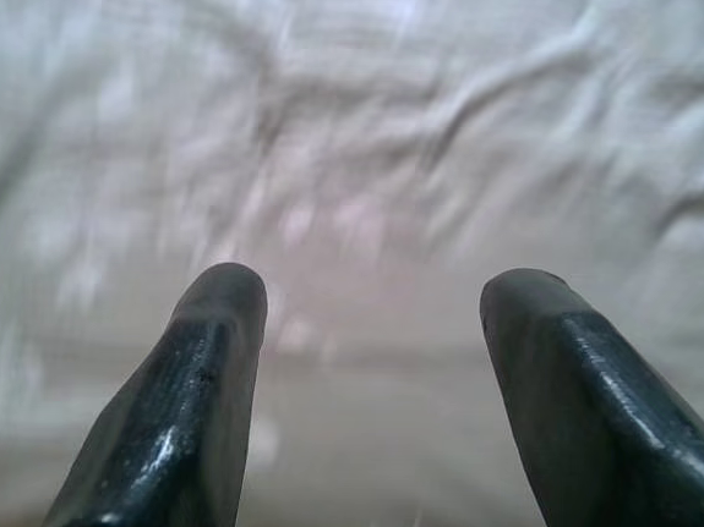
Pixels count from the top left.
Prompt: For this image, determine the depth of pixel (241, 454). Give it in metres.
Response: About 0.081m.

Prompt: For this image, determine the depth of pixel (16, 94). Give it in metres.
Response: About 0.333m.

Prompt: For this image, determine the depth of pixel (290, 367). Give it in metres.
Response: About 0.296m.

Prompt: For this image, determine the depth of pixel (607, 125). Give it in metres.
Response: About 0.409m.

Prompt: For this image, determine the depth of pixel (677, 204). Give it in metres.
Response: About 0.387m.

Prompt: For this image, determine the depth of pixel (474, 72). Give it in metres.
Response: About 0.410m.

